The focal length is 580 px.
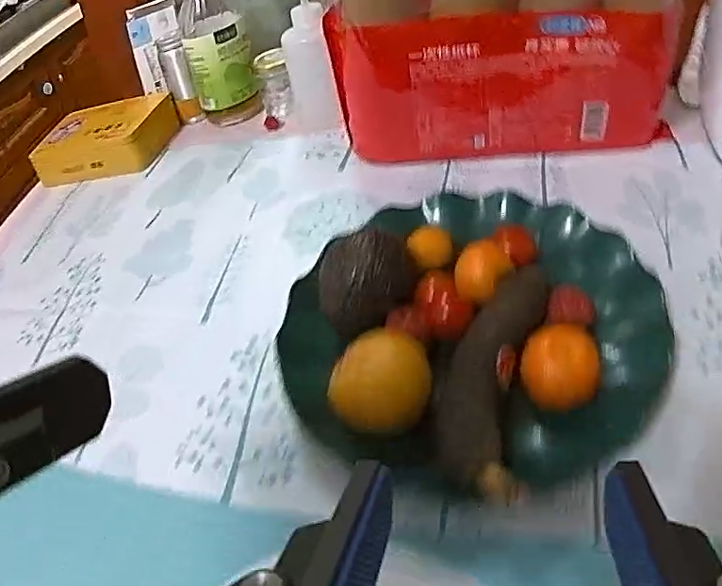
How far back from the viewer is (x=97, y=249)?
1.723 ft

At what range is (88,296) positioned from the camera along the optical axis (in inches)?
18.84

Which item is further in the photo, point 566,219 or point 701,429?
point 566,219

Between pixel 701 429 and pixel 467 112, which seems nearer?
pixel 701 429

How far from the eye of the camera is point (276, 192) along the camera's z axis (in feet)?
1.712

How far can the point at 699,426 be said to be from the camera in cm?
28.1

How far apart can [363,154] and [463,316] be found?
0.236 meters

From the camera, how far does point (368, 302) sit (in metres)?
0.344

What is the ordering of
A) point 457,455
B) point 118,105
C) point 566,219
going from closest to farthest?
point 457,455, point 566,219, point 118,105

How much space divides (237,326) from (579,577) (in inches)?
11.08

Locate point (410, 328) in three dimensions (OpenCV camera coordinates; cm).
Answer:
(2.9, 2.1, 33.7)

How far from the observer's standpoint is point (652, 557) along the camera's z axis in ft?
0.246

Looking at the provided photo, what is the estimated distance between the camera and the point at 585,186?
1.471ft

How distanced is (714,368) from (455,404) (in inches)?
6.65

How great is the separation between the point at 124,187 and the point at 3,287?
0.174 metres

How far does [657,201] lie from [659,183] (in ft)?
0.088

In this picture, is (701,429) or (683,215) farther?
(683,215)

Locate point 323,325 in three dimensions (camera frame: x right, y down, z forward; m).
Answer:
(-0.024, 0.021, 0.372)

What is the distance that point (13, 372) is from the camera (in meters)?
0.434

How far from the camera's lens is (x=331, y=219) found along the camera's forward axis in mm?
475

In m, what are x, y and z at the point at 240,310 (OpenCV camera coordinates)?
(-0.090, 0.012, 0.423)

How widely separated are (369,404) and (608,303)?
16.6 cm

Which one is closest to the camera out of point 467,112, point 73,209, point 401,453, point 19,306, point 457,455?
point 457,455
